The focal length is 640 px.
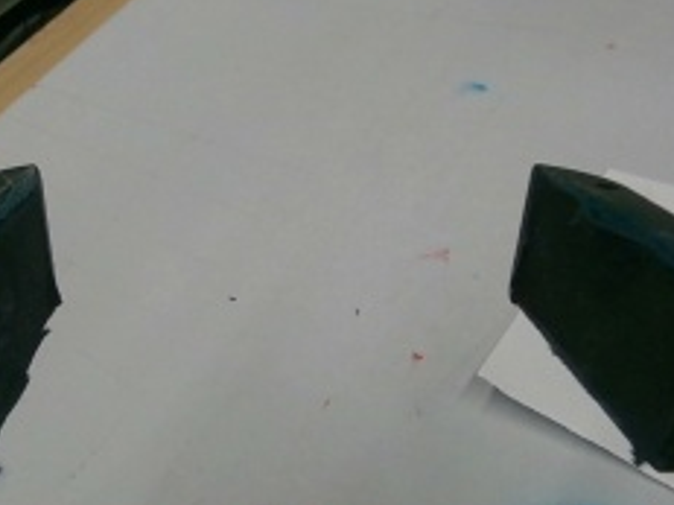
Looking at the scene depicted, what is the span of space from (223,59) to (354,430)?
0.235 m

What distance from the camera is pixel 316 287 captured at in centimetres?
24.6

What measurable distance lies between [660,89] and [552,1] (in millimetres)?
80

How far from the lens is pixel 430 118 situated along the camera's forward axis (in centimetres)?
29.0

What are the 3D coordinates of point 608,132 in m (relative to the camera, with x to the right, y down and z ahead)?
(0.105, -0.047, 0.264)

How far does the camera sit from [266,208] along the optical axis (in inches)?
10.91

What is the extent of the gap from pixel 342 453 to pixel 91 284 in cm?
13.8

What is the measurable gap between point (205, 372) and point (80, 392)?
0.172ft

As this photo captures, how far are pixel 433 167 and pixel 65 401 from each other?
0.176m

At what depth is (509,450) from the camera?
196mm

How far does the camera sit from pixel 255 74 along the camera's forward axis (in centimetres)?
34.2

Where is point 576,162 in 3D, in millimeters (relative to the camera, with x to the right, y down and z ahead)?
(91, -35, 258)

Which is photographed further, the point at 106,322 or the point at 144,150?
the point at 144,150

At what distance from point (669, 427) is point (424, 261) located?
0.163 metres

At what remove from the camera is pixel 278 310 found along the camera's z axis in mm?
242

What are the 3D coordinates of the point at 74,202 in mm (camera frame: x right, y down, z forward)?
(-134, -25, 308)

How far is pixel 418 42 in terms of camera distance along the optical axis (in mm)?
326

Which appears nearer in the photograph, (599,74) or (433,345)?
(433,345)

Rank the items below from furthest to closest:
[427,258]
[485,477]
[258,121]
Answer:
1. [258,121]
2. [427,258]
3. [485,477]

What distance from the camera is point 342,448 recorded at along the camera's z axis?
205mm

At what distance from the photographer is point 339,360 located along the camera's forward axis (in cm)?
22.5

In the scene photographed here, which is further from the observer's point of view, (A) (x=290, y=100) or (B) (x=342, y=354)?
(A) (x=290, y=100)

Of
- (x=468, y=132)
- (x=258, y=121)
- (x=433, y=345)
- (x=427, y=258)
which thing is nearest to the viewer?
(x=433, y=345)
